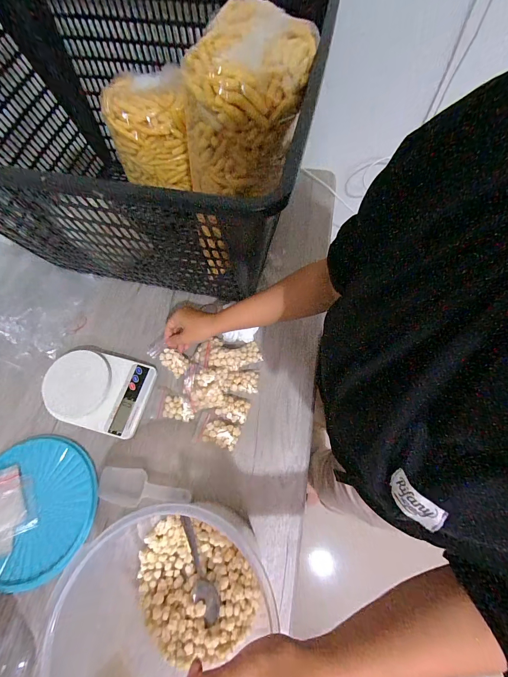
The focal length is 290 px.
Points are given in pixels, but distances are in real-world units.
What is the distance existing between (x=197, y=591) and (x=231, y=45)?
66.1cm

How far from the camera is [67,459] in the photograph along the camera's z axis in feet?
1.586

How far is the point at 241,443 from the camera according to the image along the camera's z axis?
495 millimetres

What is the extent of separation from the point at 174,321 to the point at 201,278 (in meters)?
0.120

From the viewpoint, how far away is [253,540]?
1.414 ft

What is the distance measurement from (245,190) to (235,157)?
0.056 m

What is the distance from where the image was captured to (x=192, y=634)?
371 mm

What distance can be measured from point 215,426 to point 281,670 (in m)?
0.301

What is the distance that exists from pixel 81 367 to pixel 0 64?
0.544 meters

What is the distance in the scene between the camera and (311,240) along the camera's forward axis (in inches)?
27.77

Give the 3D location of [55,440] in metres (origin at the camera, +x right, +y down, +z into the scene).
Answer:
(-0.340, 0.174, 0.496)

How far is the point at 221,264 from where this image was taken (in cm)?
53.8

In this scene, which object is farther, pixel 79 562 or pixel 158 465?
pixel 158 465

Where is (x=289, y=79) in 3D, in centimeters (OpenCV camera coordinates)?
(4.0, -28.9, 32.4)

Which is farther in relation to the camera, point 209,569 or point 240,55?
point 209,569

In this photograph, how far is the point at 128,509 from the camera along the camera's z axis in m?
0.440

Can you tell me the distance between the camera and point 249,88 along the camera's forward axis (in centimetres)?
30.6

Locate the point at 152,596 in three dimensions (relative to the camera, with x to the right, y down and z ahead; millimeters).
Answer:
(-138, 351, 395)

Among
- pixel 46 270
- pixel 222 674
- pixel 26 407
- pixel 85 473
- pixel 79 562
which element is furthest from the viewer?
pixel 46 270

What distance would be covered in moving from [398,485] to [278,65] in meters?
0.423

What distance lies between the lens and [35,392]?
0.528 metres

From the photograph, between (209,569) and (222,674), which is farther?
(209,569)

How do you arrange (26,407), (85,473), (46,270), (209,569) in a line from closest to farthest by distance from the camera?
(209,569) → (85,473) → (26,407) → (46,270)
